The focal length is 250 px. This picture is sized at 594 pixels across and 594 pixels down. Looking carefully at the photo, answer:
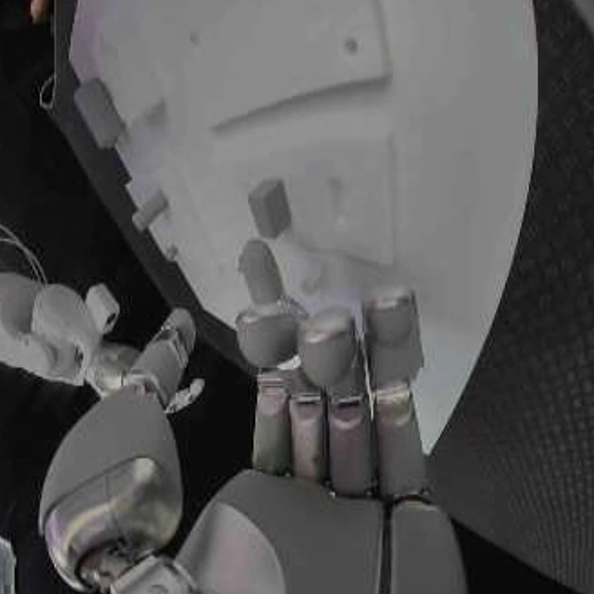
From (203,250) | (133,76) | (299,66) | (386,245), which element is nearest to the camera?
(299,66)

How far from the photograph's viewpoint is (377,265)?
0.423ft

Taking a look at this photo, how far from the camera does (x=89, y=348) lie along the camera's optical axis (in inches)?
9.78

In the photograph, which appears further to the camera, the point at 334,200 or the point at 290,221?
the point at 290,221

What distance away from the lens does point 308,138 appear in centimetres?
10.4

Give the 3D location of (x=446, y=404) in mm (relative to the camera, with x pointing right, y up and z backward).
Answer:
(107, -56, -152)

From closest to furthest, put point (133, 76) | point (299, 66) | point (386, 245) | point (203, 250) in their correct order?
1. point (299, 66)
2. point (386, 245)
3. point (133, 76)
4. point (203, 250)

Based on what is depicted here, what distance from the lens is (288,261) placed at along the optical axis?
175 mm

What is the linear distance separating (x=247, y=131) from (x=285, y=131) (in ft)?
0.09

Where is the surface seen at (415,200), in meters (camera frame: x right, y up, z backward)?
(0.050, 0.033, -0.097)

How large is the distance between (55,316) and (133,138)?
20.7 centimetres

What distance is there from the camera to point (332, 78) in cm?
8.0

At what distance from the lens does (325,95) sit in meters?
0.09

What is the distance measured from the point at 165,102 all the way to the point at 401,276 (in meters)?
0.18

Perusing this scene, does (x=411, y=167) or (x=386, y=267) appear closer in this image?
(x=411, y=167)

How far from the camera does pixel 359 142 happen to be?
0.09 metres

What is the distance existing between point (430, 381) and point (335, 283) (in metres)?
0.08

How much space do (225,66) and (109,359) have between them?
0.31 metres

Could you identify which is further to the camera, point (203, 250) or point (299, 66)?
point (203, 250)

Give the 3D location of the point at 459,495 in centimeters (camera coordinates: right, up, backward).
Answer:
(18.4, -16.0, -20.4)

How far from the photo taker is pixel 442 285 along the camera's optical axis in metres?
0.11

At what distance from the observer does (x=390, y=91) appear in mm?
78

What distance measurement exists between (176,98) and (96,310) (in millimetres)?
256
